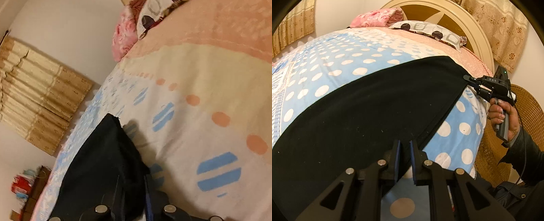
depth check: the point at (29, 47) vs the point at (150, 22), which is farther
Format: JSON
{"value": "point at (29, 47)"}
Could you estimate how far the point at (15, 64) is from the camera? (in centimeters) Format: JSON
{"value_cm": 187.0}
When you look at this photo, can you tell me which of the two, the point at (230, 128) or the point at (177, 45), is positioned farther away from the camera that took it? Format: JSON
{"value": "point at (177, 45)"}
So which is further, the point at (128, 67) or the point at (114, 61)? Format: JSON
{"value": "point at (114, 61)"}
